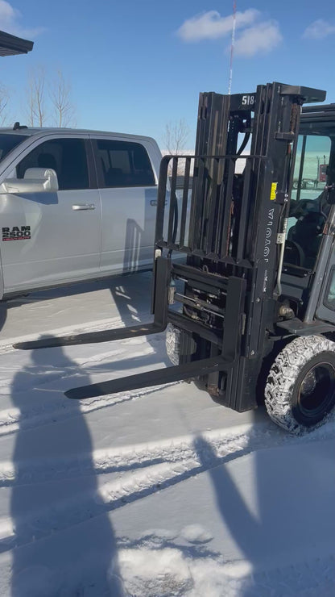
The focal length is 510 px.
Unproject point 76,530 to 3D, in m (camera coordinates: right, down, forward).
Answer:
(-0.49, 1.23, 2.74)

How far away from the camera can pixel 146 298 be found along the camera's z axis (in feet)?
25.0

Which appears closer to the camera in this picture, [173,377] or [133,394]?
[173,377]

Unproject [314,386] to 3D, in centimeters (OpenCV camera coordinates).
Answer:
(115, 69, 405)

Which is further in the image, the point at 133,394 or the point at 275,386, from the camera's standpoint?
the point at 133,394

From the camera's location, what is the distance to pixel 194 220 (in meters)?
4.12

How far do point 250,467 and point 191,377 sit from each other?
698 mm

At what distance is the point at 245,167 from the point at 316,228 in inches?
40.0

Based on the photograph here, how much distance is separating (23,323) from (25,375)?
158cm

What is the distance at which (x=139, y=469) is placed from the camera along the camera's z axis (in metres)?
3.35

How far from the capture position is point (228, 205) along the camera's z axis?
12.1ft

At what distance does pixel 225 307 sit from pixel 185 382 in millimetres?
1105

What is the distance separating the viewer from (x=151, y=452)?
3613mm

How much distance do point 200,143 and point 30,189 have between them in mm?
1995

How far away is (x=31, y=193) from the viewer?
214 inches

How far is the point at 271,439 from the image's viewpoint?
3.83m

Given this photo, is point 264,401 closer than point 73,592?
No

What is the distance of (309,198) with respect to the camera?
425 centimetres

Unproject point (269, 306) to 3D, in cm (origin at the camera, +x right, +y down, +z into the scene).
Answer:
(74, 6, 375)

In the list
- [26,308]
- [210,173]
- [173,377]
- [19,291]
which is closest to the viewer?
[173,377]

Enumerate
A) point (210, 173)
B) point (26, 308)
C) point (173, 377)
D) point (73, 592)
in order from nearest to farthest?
point (73, 592), point (173, 377), point (210, 173), point (26, 308)

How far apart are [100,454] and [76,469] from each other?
22 centimetres

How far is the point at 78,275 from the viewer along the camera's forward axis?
6074 mm
